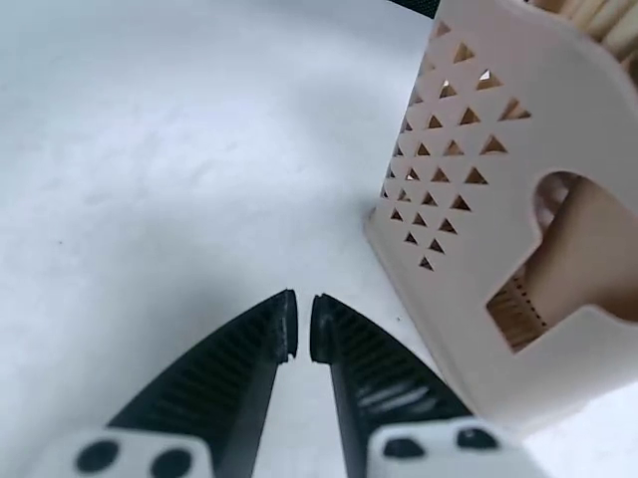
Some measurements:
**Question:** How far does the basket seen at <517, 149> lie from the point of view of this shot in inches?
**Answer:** The depth is 5.6 in.

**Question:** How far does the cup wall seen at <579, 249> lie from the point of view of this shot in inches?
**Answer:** The depth is 5.3 in.

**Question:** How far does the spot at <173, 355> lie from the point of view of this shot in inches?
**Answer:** The depth is 8.4 in.

